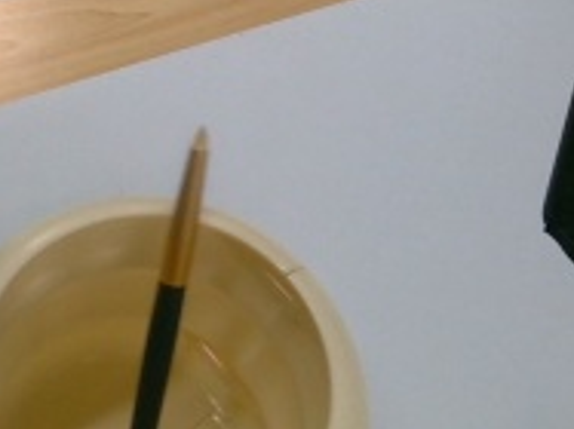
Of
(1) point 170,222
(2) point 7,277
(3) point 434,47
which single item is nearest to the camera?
(2) point 7,277

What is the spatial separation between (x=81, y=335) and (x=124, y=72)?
17.6cm

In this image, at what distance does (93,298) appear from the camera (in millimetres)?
187

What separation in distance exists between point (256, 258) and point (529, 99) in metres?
0.29

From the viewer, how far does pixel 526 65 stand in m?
0.42

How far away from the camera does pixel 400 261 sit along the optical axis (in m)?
0.31

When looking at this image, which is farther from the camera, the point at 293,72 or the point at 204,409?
the point at 293,72

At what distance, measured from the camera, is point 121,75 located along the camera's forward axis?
0.33 m

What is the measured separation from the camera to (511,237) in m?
0.34

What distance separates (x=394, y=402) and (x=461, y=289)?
6.8cm

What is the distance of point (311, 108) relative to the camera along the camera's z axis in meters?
0.36

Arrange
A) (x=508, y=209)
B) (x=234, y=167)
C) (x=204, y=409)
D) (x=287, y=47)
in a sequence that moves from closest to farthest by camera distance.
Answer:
(x=204, y=409)
(x=234, y=167)
(x=508, y=209)
(x=287, y=47)

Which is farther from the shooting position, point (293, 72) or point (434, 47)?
point (434, 47)

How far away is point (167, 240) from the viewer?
182 millimetres

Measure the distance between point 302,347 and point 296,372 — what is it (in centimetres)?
1.2

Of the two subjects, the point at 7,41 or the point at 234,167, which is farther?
the point at 7,41

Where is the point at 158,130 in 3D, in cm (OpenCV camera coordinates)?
(-6.3, -4.1, 31.7)

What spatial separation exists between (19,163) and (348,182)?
15.5 cm

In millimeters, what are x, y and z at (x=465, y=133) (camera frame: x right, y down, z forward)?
(95, -45, 375)

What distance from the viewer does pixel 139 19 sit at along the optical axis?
392 millimetres

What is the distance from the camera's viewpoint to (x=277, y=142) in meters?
0.33

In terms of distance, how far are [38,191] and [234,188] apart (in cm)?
8.9

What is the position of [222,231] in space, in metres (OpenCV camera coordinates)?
(-0.017, 0.004, 0.174)
